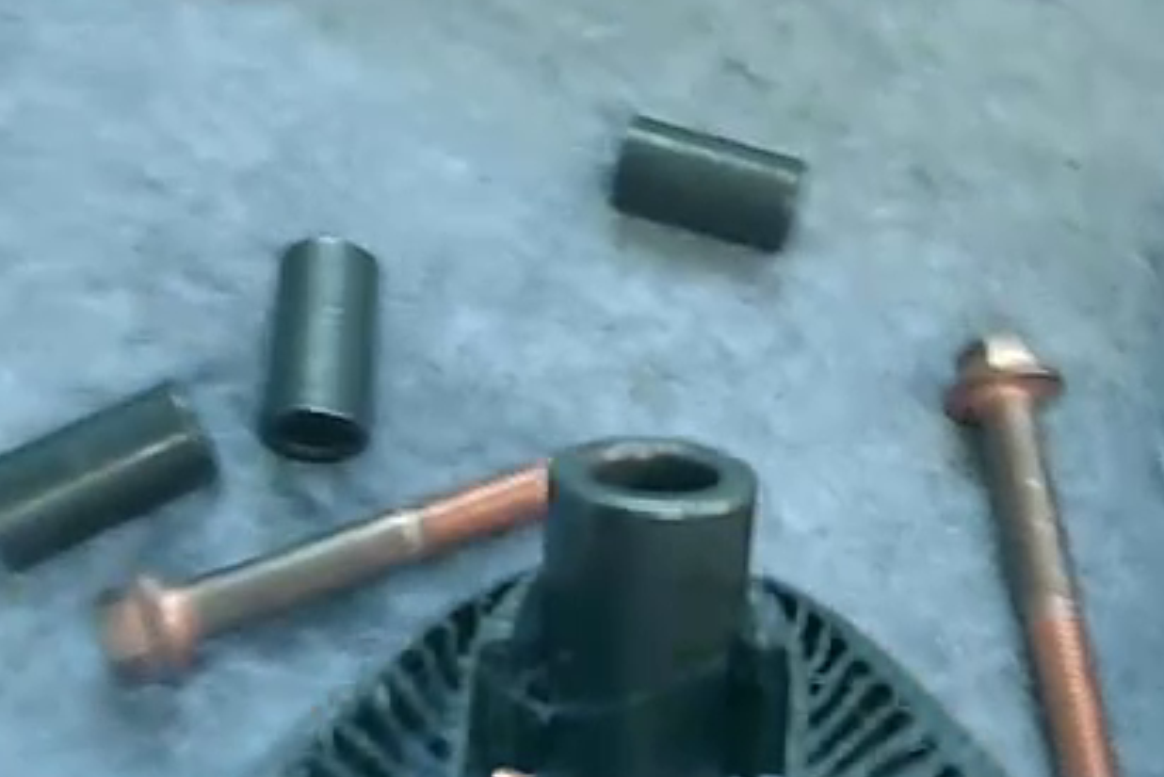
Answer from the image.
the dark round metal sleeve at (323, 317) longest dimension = 0.038 meters
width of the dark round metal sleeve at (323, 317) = 0.017 meters
